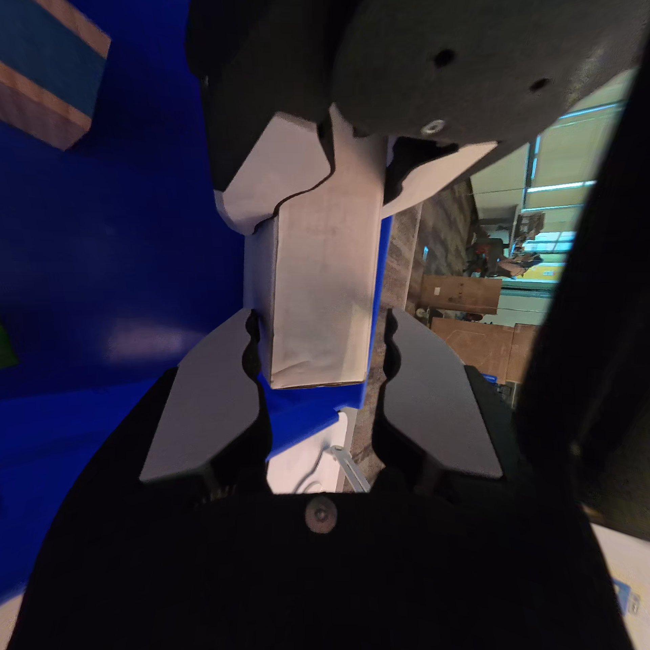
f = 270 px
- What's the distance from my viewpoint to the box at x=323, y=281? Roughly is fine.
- 5 in
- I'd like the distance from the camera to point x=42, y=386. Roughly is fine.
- 5 in
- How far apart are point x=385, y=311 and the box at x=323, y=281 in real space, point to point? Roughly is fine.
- 91 in
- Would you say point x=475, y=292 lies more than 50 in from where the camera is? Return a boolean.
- true
